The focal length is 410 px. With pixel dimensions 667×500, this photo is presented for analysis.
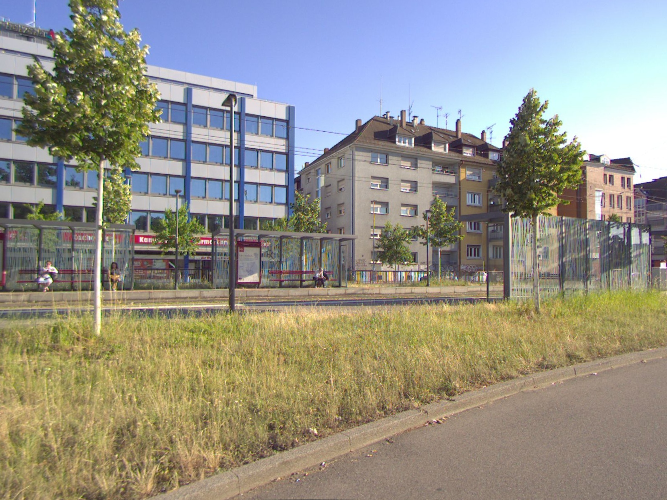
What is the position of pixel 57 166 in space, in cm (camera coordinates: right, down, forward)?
(-2290, -664, 3294)

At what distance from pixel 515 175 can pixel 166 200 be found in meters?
32.9

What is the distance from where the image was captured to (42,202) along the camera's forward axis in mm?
32647

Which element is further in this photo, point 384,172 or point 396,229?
point 384,172

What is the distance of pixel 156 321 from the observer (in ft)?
22.8

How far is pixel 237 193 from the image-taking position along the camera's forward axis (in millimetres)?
39747

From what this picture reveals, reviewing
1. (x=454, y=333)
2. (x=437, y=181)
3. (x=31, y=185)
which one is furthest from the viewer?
(x=437, y=181)

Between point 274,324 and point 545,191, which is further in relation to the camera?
point 545,191

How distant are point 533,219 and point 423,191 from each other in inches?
1521

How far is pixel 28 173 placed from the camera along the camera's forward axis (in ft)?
121

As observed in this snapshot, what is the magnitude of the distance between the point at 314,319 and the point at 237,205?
3318cm

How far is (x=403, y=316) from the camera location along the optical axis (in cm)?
885

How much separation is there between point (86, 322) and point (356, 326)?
462 centimetres

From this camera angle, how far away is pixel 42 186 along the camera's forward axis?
32.4 meters

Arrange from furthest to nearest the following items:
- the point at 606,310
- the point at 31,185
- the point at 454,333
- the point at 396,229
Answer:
the point at 396,229 > the point at 31,185 > the point at 606,310 > the point at 454,333

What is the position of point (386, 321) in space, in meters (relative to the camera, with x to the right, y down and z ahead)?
(1.08, 1.41, 8.51)

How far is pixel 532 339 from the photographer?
687cm

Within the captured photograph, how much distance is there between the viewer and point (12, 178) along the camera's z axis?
104 ft

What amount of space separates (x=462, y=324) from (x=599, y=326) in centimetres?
308

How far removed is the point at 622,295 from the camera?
1263cm

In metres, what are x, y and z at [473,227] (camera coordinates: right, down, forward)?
(18.31, -2.86, 54.88)

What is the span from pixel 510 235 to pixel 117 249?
16.1 meters

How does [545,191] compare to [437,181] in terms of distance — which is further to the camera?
[437,181]
